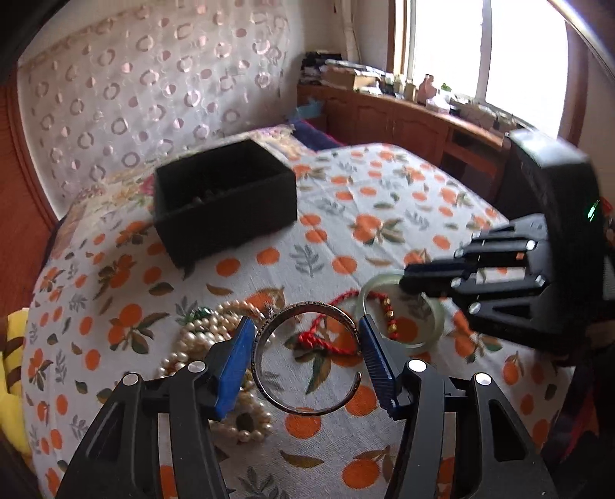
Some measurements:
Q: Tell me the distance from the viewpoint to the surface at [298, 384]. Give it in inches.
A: 5.3in, roughly.
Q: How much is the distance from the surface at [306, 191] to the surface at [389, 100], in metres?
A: Estimated: 1.372m.
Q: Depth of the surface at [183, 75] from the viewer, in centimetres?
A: About 121.8cm.
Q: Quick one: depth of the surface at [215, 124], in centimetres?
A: Looks like 167.5cm.
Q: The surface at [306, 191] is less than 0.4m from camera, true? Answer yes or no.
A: Yes.
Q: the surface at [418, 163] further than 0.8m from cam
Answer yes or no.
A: No.
